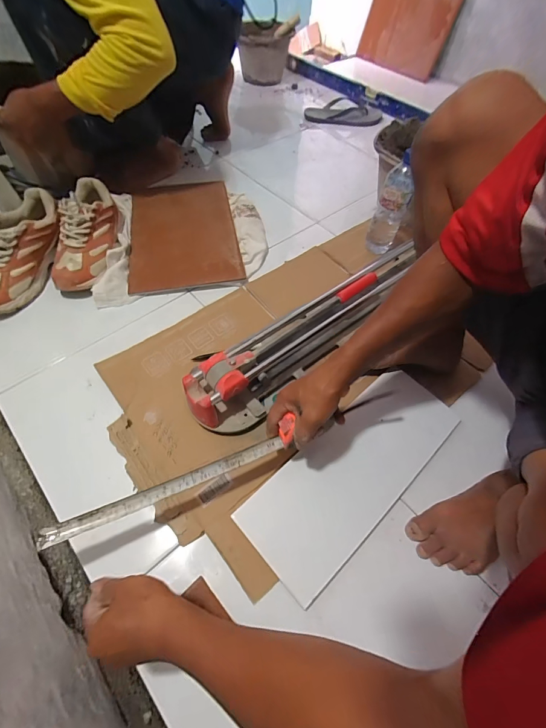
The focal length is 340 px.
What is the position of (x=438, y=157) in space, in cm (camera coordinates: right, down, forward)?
(20.4, -25.4, 41.9)

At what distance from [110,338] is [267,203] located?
63.5 centimetres

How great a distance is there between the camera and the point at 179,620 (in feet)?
0.972

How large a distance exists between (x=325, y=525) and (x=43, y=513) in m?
0.436

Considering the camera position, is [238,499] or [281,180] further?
[281,180]

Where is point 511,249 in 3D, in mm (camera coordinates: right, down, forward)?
(223, -107, 318)

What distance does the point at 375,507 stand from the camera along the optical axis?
1.742 ft

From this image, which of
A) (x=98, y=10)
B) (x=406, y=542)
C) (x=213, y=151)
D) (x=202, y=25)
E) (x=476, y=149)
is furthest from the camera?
(x=213, y=151)

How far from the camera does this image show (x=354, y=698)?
20.0 centimetres

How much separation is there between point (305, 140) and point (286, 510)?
121.8 centimetres

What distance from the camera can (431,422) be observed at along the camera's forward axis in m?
0.604

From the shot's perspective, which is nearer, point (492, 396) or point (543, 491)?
point (543, 491)

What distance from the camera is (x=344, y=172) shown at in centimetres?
111.6

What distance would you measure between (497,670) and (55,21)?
3.306ft

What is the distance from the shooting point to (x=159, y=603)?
31.4cm

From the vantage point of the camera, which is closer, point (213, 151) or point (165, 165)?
point (165, 165)

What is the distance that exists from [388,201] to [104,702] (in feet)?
3.047

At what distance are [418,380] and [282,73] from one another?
1564 mm

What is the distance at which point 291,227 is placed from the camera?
1.066m

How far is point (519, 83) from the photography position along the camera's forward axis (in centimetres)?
36.9

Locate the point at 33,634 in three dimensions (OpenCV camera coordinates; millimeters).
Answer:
(-251, 284, 356)

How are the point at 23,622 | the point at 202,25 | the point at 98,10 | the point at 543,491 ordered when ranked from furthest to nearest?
the point at 202,25 > the point at 98,10 > the point at 23,622 > the point at 543,491

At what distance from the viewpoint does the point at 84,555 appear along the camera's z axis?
1.538 feet
